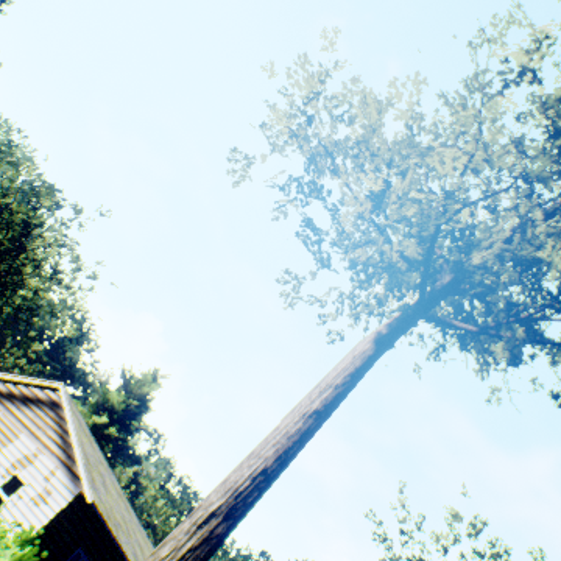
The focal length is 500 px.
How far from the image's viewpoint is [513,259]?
14337 millimetres

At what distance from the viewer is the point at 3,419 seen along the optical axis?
23.3 metres

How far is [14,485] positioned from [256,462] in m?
25.8

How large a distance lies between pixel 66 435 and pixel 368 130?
55.8ft

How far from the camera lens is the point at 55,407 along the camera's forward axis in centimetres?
2322

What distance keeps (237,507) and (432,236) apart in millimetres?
6110

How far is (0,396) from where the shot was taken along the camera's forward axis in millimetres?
24588

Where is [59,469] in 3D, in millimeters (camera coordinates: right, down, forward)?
(-8169, 6812, 20442)

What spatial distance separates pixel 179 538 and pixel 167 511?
84.5 m

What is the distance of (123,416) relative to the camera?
68.3m

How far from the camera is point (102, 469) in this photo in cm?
2348

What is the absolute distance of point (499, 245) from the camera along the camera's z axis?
9.37 m

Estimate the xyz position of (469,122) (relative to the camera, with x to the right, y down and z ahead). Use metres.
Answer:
(3.32, -2.80, 8.21)

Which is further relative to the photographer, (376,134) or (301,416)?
(376,134)

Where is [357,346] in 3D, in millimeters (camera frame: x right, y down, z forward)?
(1558, 1194, 10018)

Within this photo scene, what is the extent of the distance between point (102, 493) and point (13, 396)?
7.15 meters

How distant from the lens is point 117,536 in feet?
65.0

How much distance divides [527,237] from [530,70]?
299 cm

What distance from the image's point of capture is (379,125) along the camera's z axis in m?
15.3
